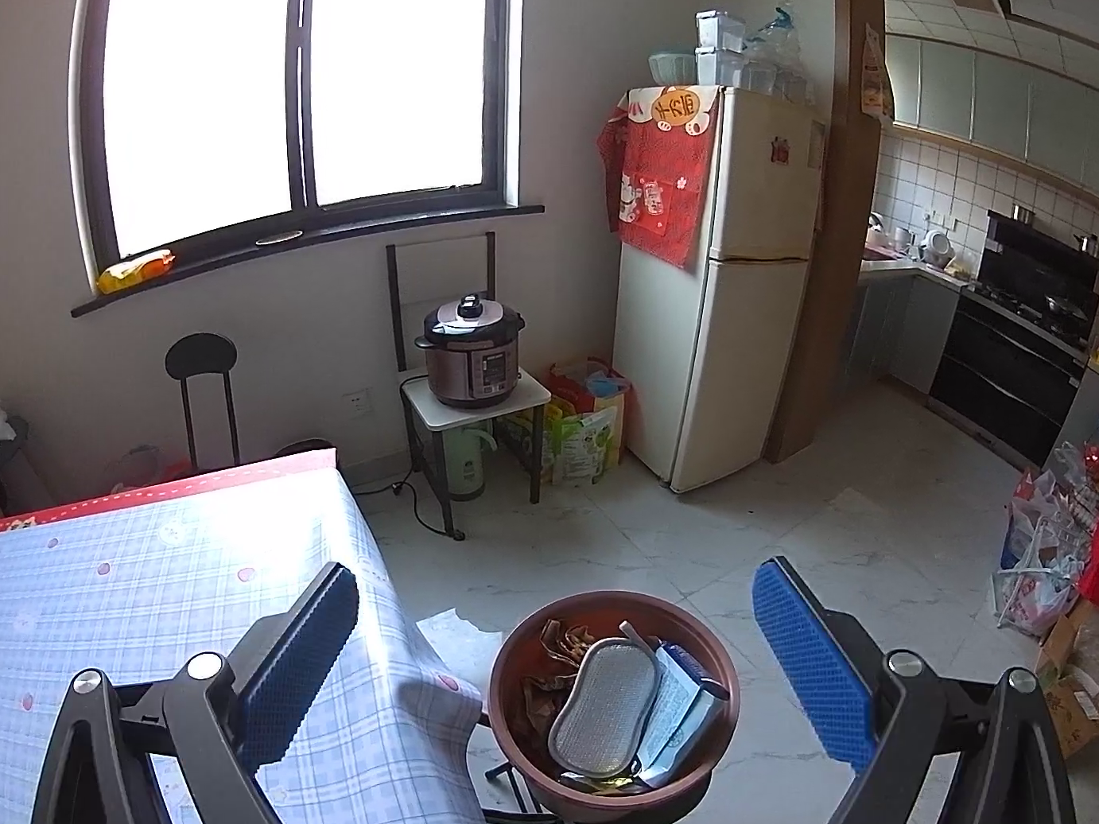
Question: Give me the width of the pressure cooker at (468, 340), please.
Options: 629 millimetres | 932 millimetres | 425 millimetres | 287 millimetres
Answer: 287 millimetres

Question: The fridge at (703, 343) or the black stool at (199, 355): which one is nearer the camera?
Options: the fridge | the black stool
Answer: the black stool

